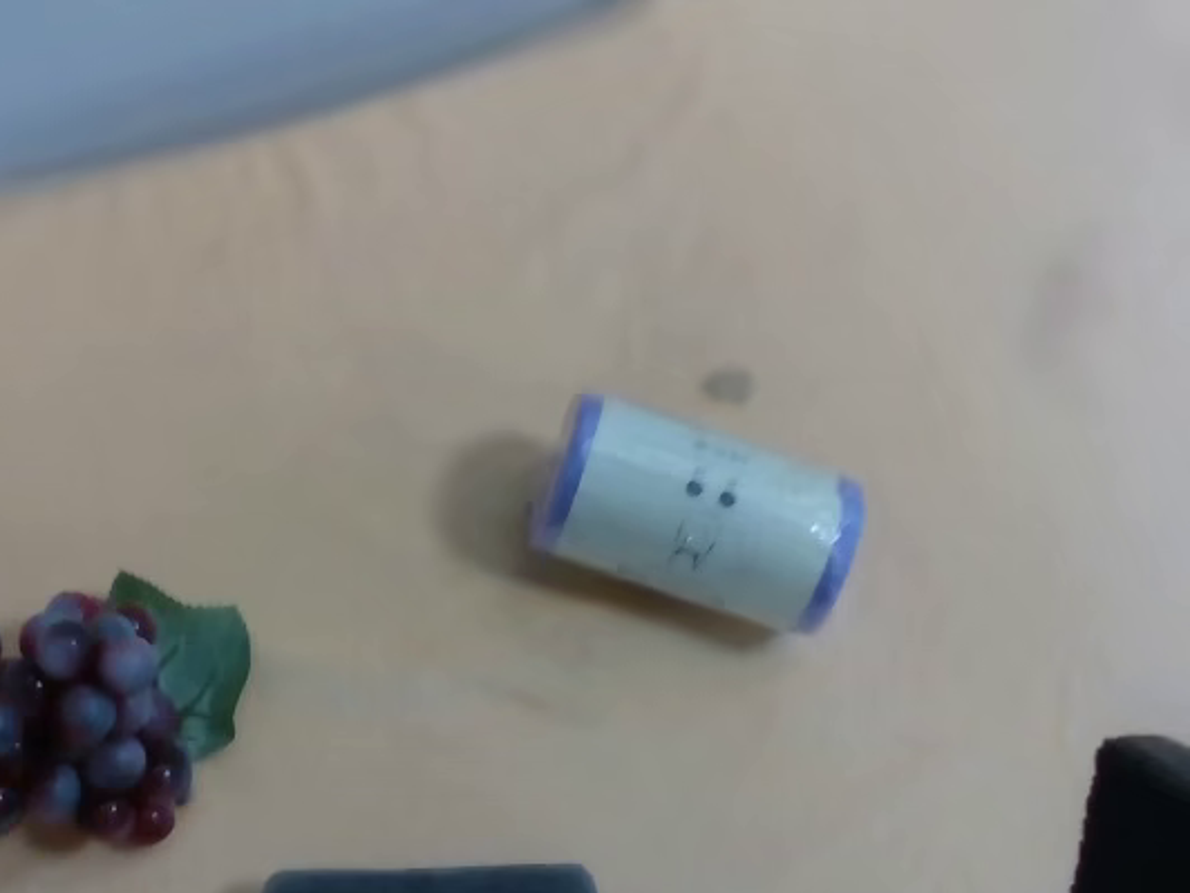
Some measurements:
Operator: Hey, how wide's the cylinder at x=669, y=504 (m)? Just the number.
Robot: 0.063
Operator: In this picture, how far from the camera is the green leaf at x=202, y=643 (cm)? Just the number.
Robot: 47.7
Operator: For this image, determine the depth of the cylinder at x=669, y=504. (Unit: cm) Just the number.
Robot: 49.4
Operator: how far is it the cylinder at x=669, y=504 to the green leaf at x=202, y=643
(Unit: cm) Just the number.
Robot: 17.4
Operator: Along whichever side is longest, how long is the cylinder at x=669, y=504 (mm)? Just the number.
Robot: 112
